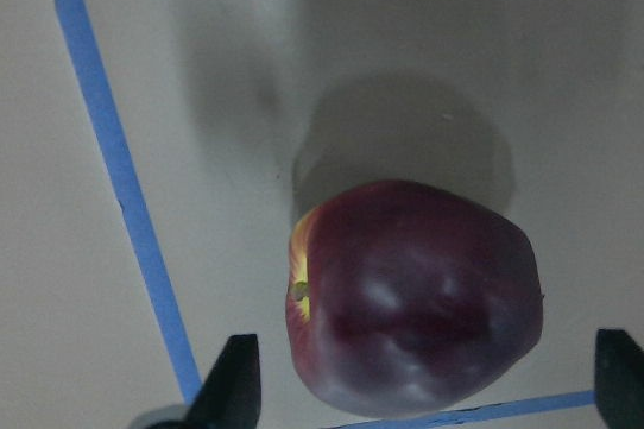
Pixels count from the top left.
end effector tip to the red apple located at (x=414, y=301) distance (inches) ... 0.5
